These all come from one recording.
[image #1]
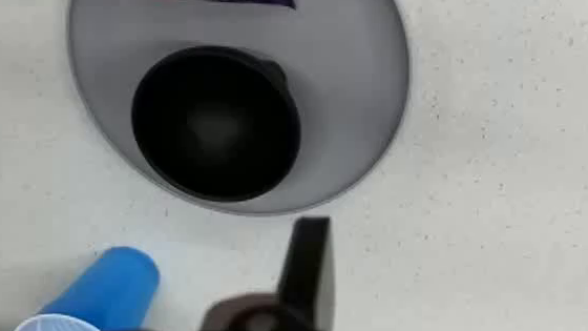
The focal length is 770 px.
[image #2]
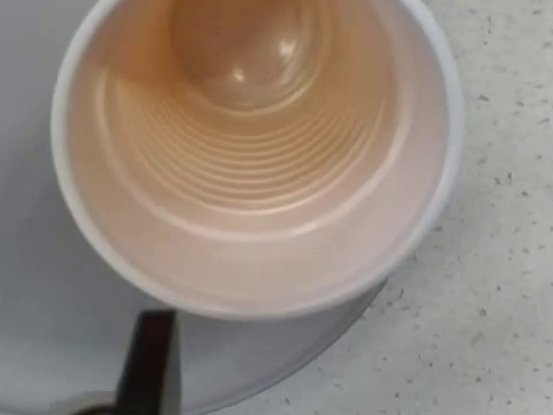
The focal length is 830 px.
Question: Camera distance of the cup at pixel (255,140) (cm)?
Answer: Approximately 28.4 centimetres.

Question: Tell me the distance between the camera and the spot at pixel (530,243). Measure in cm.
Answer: Around 33.9 centimetres.

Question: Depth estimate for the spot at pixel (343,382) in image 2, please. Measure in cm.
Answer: The spot at pixel (343,382) in image 2 sits about 36.7 centimetres away.

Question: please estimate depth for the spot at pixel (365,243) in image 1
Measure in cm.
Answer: It's roughly 66.3 centimetres from the lens.

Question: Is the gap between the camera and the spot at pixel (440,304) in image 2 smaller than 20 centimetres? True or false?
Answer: false

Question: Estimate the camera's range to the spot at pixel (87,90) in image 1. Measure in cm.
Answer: Maybe 63.5 centimetres.

